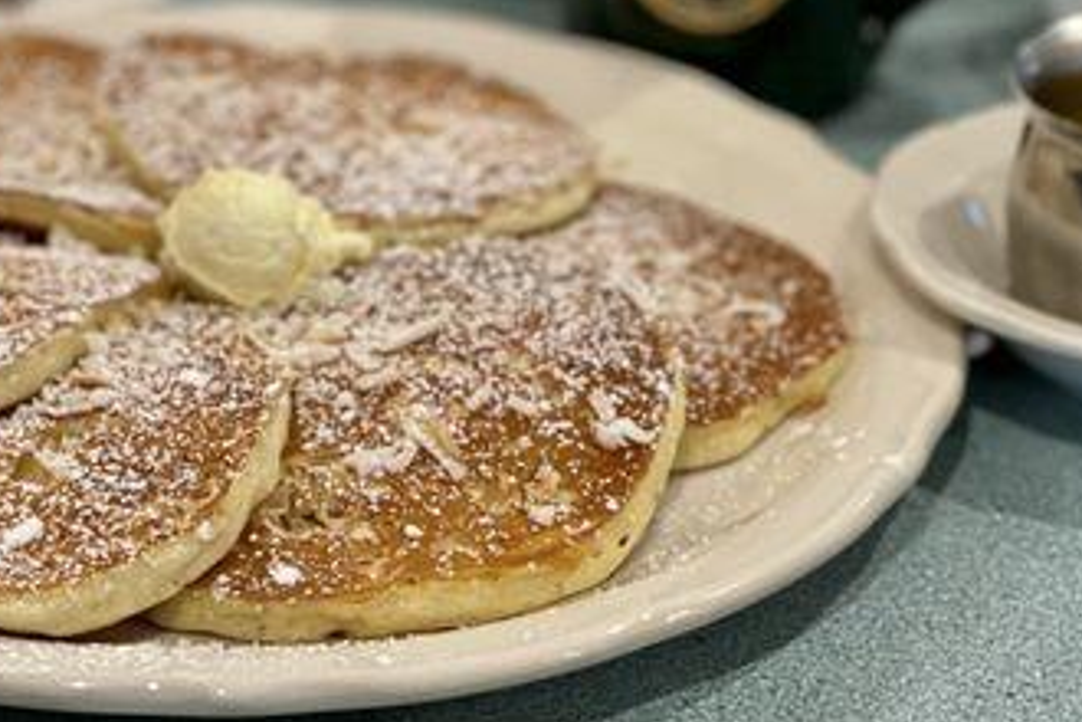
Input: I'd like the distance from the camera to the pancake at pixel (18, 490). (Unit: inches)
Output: 26.2 in
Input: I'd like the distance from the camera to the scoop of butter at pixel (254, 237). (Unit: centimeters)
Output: 71.8 cm
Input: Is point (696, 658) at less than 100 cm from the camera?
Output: yes
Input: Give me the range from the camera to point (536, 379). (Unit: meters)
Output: 0.696 m
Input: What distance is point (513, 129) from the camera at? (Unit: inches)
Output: 31.1 in
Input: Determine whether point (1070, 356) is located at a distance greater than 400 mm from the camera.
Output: yes
